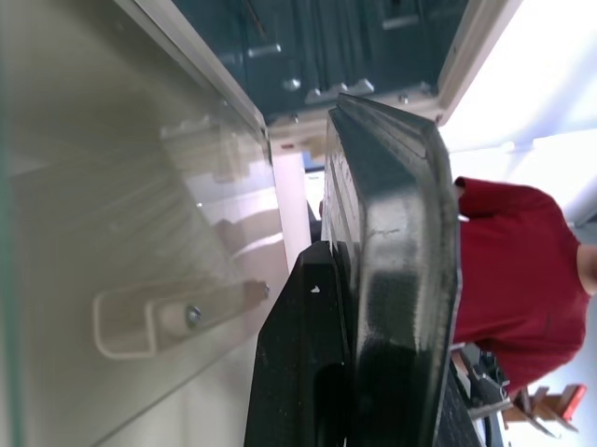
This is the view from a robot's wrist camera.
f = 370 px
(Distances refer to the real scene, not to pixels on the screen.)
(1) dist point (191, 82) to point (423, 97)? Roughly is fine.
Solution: Somewhere around 179 millimetres.
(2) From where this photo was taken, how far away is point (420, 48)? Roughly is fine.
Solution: Looks like 295 millimetres.
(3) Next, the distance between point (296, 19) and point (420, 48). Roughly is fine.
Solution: Just about 110 millimetres.
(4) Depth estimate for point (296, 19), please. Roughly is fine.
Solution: 318 millimetres or so.
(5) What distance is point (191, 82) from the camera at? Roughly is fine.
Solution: Looks like 254 millimetres.
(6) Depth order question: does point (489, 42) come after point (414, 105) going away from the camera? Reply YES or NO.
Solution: NO.
